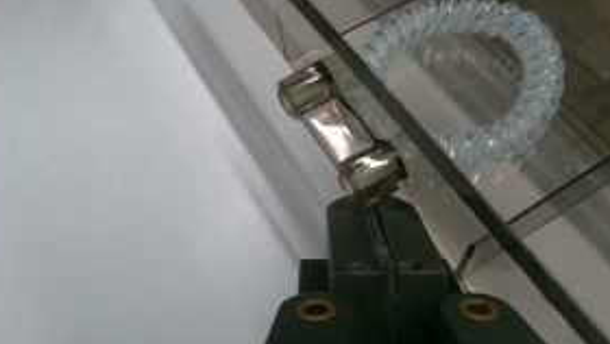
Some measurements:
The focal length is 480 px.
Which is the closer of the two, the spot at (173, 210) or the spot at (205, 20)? the spot at (173, 210)
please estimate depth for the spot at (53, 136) 15.9 cm
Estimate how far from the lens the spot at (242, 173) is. 14.9 cm
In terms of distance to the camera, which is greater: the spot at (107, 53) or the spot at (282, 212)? the spot at (107, 53)
